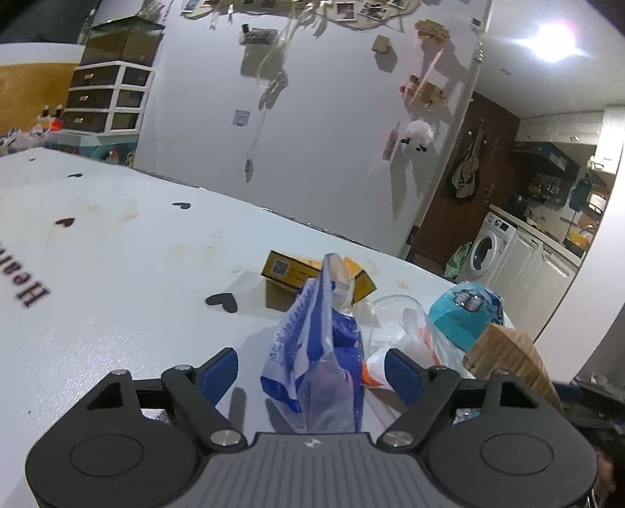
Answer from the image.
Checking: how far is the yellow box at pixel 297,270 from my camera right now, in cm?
24.3 cm

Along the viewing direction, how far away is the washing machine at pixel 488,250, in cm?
224.8 cm

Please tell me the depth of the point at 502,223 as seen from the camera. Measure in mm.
2134 mm

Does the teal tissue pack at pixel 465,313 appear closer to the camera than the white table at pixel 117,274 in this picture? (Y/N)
N

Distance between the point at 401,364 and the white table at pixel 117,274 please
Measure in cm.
23.3 cm

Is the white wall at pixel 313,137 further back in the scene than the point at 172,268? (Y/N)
Y

